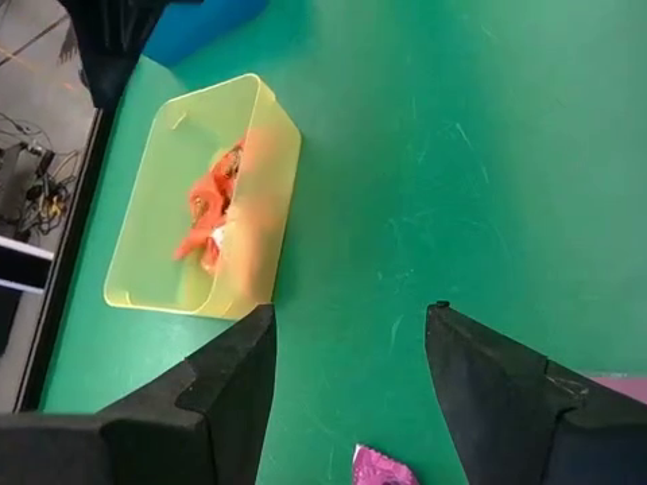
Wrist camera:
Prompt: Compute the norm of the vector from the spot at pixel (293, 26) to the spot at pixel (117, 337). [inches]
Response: 13.8 in or so.

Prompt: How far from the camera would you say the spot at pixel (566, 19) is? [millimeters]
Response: The depth is 276 mm.

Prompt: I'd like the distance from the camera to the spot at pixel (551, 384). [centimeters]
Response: 6.6 cm, roughly.

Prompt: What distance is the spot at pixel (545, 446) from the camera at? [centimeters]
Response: Maybe 6.1 cm.

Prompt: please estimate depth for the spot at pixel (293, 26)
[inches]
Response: The camera is 16.9 in from the spot at pixel (293, 26).

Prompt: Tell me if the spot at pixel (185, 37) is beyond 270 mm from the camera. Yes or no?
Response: Yes.

